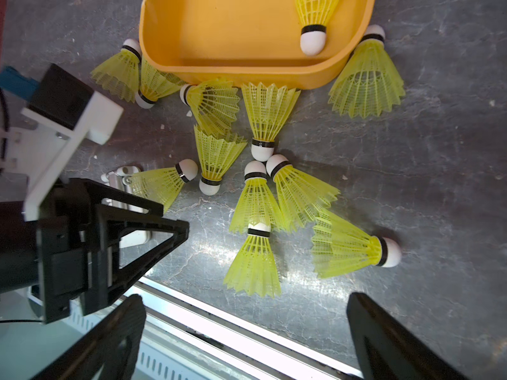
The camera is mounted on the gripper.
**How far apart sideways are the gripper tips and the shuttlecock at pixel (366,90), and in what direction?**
4.5 inches right

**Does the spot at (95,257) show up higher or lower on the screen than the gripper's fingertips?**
higher

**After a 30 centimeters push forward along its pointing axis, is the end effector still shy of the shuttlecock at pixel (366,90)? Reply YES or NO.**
NO

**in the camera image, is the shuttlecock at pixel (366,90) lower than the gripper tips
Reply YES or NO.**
NO

